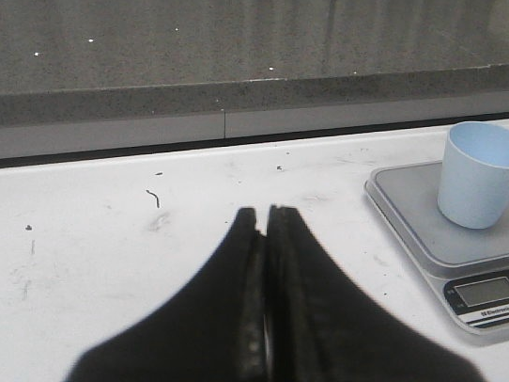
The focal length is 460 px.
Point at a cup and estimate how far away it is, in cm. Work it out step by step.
Position in the image: (474, 196)
Edge pixels: (453, 221), (501, 126)
Span in pixels = √((501 − 453)² + (221 − 126)²) = 106 px
Actual span ≈ 10.1 cm
Depth = focal length × actual span / span in pixels = 460 × 10.1 / 106 = 43.8 cm
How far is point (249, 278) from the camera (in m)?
0.09
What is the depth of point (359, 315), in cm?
7.2
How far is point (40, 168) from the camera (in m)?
0.55
